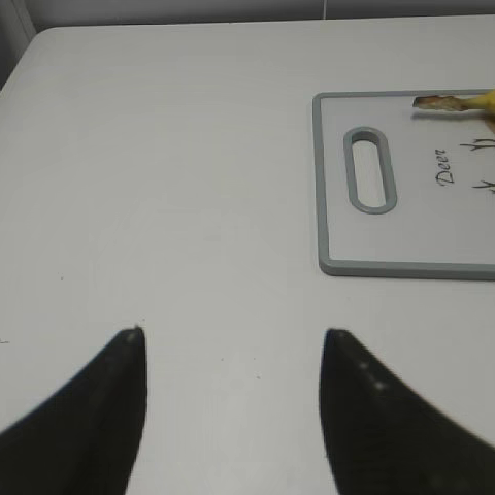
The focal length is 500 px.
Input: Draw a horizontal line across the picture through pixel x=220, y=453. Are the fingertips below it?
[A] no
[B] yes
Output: A
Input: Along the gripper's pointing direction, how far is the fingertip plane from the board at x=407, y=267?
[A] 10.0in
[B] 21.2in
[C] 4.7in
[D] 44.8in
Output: A
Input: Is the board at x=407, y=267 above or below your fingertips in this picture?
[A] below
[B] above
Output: B
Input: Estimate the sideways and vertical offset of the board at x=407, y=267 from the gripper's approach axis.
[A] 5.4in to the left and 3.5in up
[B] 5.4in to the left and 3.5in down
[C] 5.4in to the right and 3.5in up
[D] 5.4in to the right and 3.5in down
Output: D
